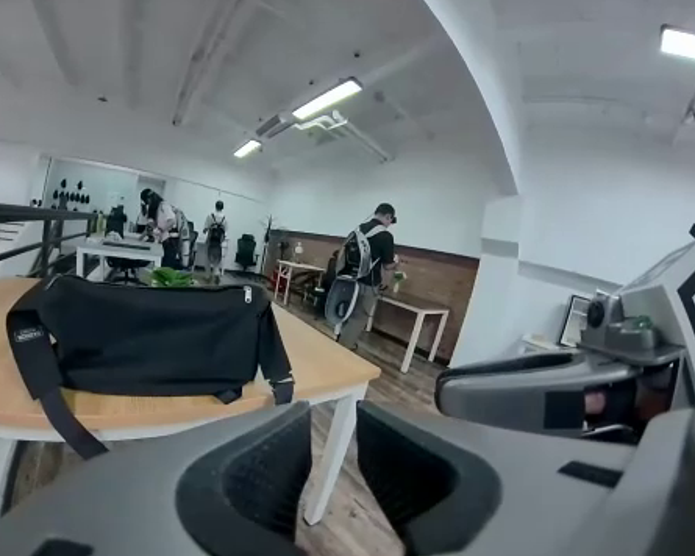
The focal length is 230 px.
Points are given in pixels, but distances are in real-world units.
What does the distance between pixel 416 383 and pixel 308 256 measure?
331.4 cm

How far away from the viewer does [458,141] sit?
2855 millimetres

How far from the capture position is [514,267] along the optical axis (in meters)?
2.256

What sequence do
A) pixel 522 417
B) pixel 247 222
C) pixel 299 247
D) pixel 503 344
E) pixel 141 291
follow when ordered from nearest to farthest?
pixel 522 417
pixel 141 291
pixel 503 344
pixel 299 247
pixel 247 222

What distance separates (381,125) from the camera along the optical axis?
3398mm

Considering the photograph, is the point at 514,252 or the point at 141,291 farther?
the point at 514,252

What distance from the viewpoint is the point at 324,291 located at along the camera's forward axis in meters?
3.836

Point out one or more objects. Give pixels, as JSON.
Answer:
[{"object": "white ceiling", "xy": [141, 17]}]

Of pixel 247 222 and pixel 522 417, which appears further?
pixel 247 222

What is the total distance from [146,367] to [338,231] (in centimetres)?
404.3

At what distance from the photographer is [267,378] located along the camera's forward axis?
1.320ft

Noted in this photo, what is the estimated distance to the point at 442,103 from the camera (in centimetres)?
249.2

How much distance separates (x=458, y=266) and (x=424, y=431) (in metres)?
3.091

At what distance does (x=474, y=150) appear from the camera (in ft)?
8.910

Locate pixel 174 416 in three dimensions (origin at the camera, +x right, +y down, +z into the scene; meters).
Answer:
(-0.262, 0.211, 0.271)

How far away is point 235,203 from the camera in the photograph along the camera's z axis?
559.8cm

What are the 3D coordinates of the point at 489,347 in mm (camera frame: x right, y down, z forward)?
(1579, 752, 2347)

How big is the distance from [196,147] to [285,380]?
648.7cm
